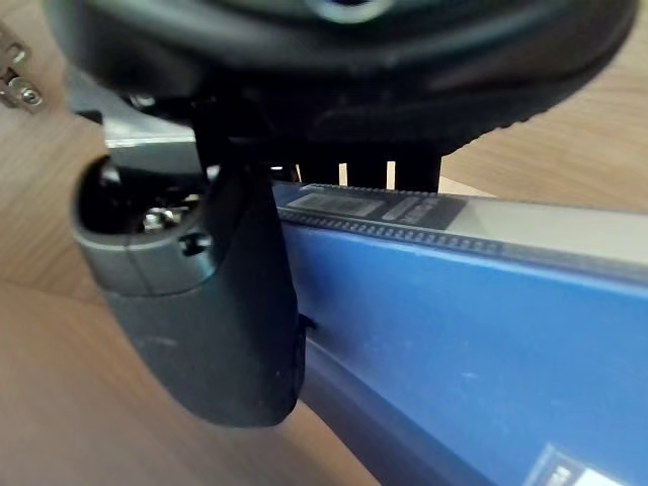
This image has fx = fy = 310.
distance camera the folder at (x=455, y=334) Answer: The camera is 6.3 centimeters from the folder at (x=455, y=334).
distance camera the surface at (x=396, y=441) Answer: The camera is 8.7 centimeters from the surface at (x=396, y=441).
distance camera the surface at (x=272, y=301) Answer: The camera is 6.7 centimeters from the surface at (x=272, y=301).
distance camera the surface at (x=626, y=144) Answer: The camera is 29.9 centimeters from the surface at (x=626, y=144).
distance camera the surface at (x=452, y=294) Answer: The camera is 6.0 centimeters from the surface at (x=452, y=294).
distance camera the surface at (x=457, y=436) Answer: The camera is 7.4 centimeters from the surface at (x=457, y=436).
